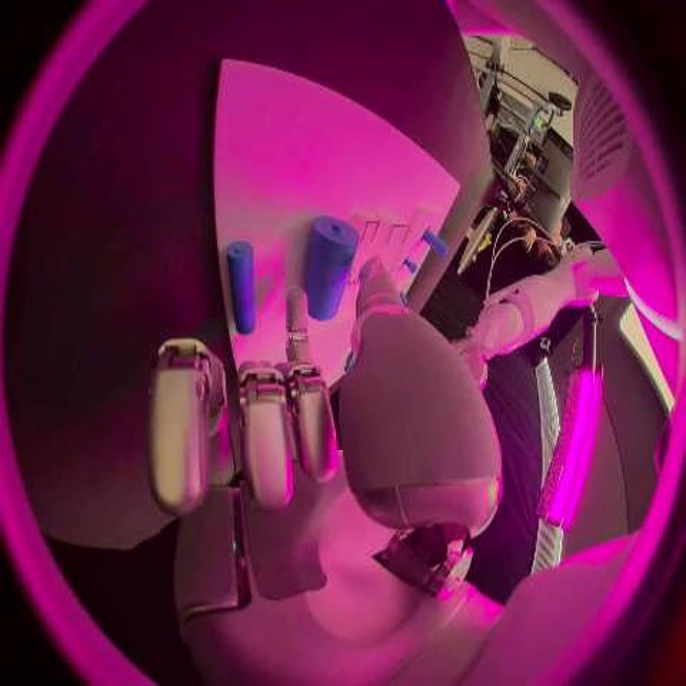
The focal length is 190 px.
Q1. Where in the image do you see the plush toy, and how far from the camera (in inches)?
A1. No plush toy in this image

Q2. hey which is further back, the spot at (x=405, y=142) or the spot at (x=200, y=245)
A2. spot at (x=405, y=142)

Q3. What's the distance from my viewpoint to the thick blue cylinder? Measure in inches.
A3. 5.0

